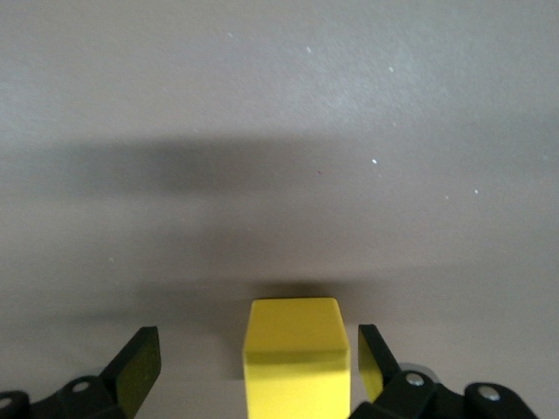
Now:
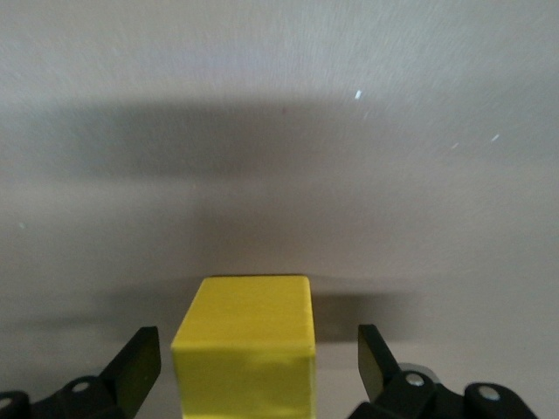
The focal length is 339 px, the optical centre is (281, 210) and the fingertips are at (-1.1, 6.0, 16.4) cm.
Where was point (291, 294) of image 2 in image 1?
[325, 312]
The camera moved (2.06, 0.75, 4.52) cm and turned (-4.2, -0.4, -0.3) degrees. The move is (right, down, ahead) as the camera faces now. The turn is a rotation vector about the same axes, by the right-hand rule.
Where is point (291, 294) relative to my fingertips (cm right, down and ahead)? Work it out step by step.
Match in image 1: (325, 312)
Lens distortion: small
Without the rotation = (325, 312) rotated by (4.2, 0.4, 0.3) degrees = (326, 286)
Shift in x = 326 - 291 = 35 px
Pixels from centre = 326 - 281 = 45 px
Depth = (focal length · move right - pixels from centre · move ahead) / shift = (339 · 2.06 - 45 · 4.52) / 35 = (698.34 - 203.4) / 35 = 494.94 / 35 = 14.1 cm
Right of the camera = (x - centre x) · depth / focal length = (291 - 281) · 14.1 / 339 = 0.4 cm
Down from the camera = (y - centre y) · depth / focal length = (294 - 210) · 14.1 / 339 = 3.5 cm
From the fingertips = (right, down, depth) - fingertips = (0.4, 3.5, 14.1) - (-1.1, 6.0, 16.4) = (1.5, -2.5, -2.3) cm
Would closing now pinch that exact spot? no
